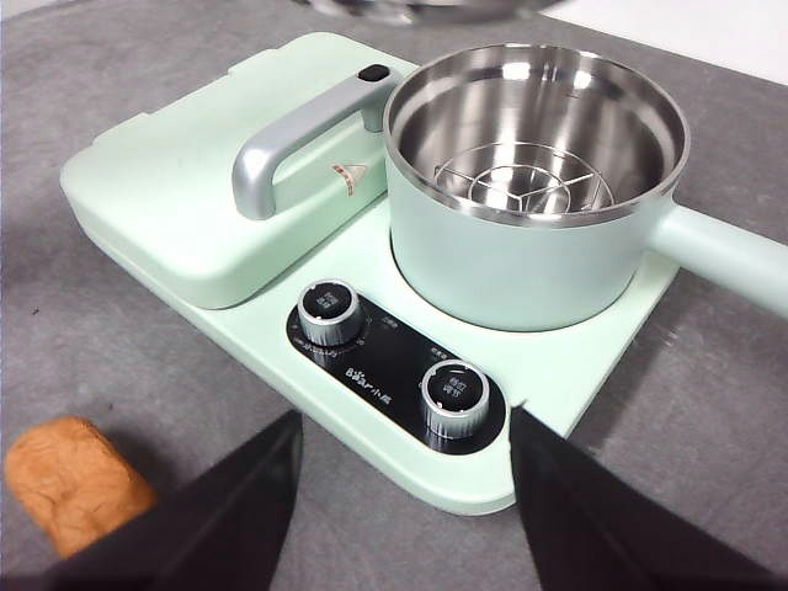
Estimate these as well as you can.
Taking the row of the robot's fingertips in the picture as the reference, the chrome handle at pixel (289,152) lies above it.
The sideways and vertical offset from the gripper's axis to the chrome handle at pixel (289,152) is 0.064 m left and 0.034 m up.
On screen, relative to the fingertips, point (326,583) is lower.
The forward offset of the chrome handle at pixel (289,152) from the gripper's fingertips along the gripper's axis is 0.214 m.
